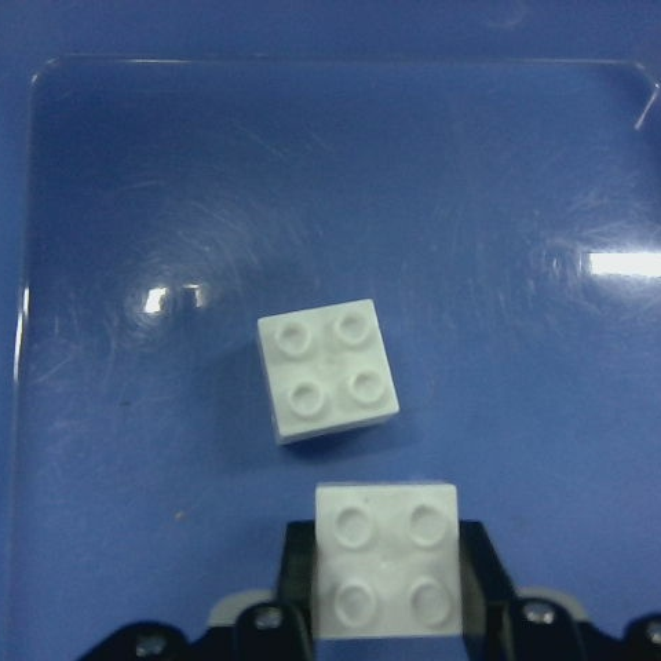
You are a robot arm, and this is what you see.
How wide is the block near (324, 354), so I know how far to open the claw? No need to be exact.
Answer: The width across the block near (324, 354) works out to 3 centimetres.
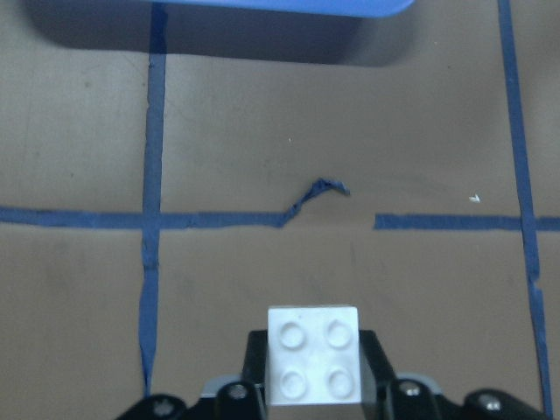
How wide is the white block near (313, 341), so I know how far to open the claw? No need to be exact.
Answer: The width across the white block near (313, 341) works out to 3 centimetres.
